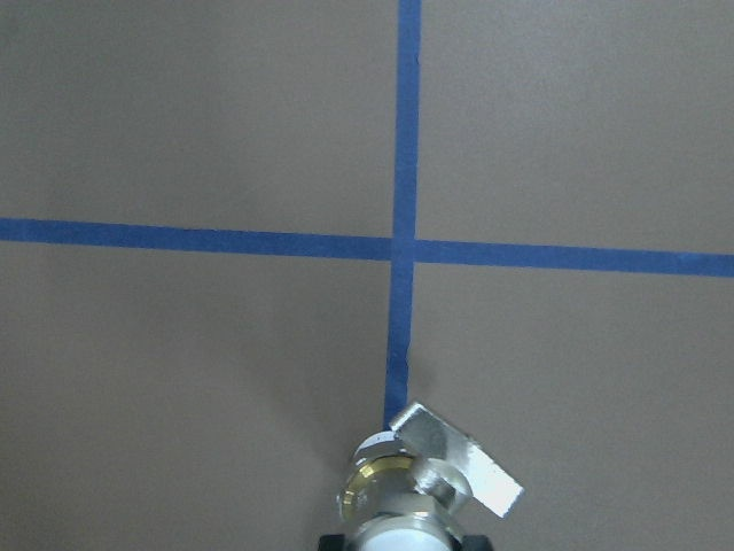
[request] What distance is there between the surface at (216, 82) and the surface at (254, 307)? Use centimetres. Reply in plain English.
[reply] Straight line: 10.1 cm.
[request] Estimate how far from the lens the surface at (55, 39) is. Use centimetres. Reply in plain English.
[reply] Somewhere near 23.5 cm.
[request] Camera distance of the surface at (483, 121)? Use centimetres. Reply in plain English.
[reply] 23.6 cm from the camera.
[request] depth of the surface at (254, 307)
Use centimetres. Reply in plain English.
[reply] I'd say 23.6 cm.
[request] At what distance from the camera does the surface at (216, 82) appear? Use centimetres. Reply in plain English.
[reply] The camera is 23.5 cm from the surface at (216, 82).
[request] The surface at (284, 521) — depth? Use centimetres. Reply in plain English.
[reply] Estimated at 23.6 cm.
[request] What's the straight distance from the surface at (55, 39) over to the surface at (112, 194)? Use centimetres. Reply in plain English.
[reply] Around 7.4 cm.
